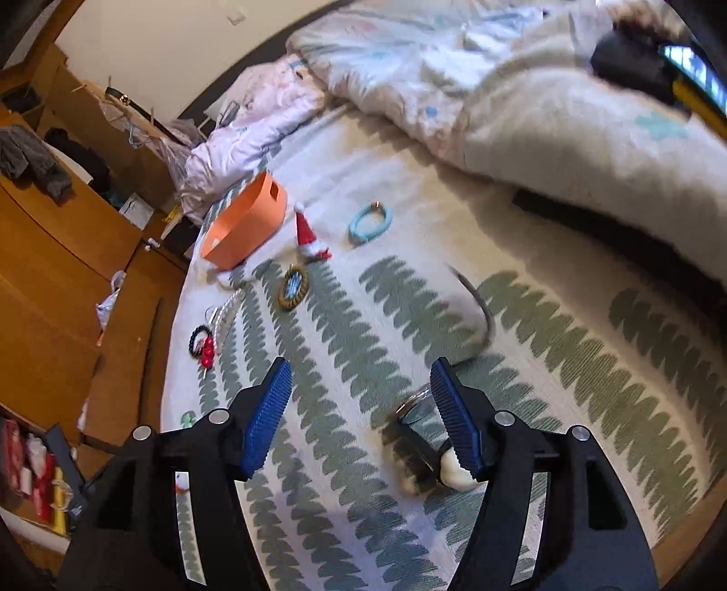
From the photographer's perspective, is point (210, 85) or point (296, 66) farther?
point (210, 85)

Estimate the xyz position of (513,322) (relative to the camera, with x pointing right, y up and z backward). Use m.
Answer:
(0.117, -0.023, -0.192)

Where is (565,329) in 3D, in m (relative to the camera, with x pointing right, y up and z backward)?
(0.152, -0.028, -0.166)

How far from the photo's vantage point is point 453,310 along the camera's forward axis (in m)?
0.223

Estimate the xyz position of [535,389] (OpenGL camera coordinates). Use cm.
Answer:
(11.9, -6.6, -15.5)

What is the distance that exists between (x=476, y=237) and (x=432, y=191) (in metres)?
0.093

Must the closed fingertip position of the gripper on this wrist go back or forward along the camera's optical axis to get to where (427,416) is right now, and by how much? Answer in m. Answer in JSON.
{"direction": "forward", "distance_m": 0.059}

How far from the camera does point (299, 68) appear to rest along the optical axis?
2.644 feet

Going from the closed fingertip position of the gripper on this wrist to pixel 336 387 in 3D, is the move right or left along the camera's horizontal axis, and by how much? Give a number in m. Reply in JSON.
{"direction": "left", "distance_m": 0.022}

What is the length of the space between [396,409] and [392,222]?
0.703ft

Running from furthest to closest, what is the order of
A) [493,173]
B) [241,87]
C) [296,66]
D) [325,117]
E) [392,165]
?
[241,87], [296,66], [325,117], [392,165], [493,173]

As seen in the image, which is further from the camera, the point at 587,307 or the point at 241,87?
the point at 241,87

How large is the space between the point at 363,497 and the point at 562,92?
0.372m

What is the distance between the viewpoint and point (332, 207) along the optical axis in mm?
405

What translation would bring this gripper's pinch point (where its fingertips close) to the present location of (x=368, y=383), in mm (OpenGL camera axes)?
(6, -40, -97)

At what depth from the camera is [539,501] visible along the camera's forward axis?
113 millimetres

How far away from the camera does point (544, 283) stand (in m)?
0.196

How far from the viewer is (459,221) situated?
274mm

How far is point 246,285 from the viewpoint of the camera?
444mm

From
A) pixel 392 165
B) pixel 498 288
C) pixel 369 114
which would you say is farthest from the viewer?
pixel 369 114

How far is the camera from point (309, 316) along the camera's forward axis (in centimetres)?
30.0

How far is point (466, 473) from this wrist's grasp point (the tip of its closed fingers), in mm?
92

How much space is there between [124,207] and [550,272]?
2.085 metres

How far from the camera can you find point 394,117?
398mm

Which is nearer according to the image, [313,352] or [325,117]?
[313,352]

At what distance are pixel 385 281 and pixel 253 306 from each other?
245mm

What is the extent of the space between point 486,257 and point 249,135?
2.864 feet
